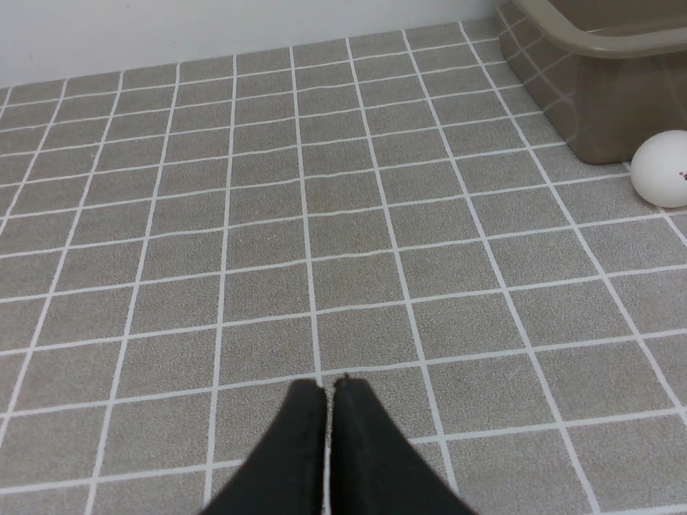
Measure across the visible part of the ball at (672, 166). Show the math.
Physical size ≈ 4.1 cm
Endpoints: (661, 132), (685, 205)
Apparent size = √((685 - 661)² + (205 - 132)²) = 77 px
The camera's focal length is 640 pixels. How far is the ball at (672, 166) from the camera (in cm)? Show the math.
Distance from the camera = focal length · physical size / apparent size = 640 · 4.1 / 77 = 34.1 cm
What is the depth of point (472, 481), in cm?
24.6
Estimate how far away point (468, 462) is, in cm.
25.2
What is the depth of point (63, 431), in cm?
27.6
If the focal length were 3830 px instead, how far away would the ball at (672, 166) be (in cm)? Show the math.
Distance from the camera = focal length · physical size / apparent size = 3830 · 4.1 / 77 = 203.9 cm
